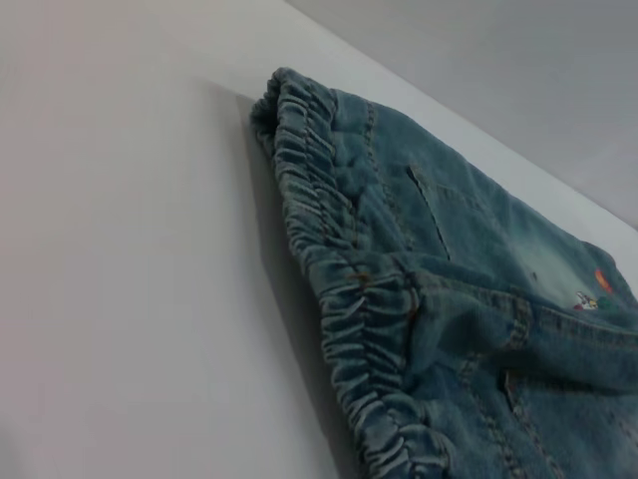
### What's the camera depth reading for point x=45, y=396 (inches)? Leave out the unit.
7.0

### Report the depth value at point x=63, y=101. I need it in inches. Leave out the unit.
9.9

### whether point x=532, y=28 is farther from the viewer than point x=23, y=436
Yes.

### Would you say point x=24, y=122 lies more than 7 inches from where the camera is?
Yes.

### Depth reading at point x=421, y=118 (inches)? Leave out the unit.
21.4

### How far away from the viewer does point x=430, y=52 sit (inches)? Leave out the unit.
21.4

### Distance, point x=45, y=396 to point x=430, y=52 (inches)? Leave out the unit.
18.1

